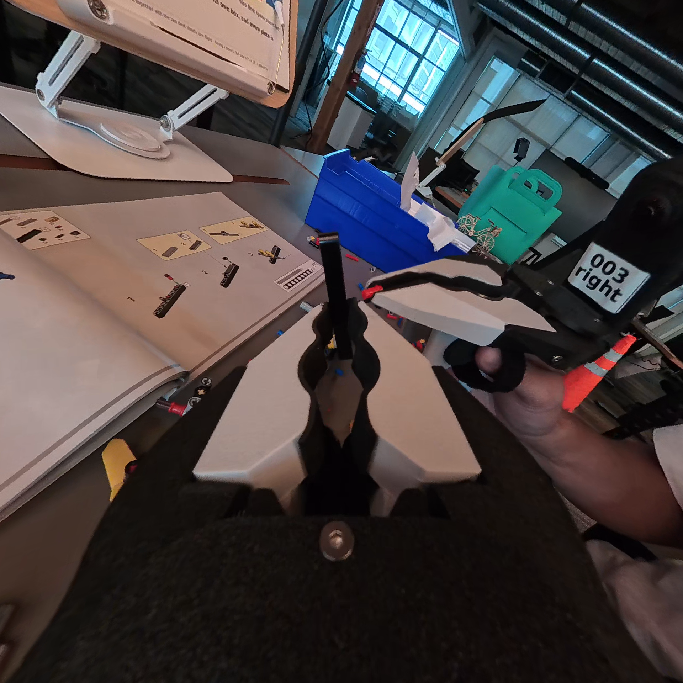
### What depth does the camera see the surface at (322, 326) at? Give it in m. Leave out the unit.
0.120

### What depth does the camera see the surface at (564, 21) at? Give it in m. Leave out the unit.
3.732

### What depth does the camera see the surface at (93, 470) at? Give it in m. Leave out the unit.
0.143

### What depth does the camera see the surface at (134, 243) at? Give it in m. Leave out the unit.
0.255

### What depth does the camera see the surface at (360, 162) at? Give it in m. Leave out the unit.
0.579

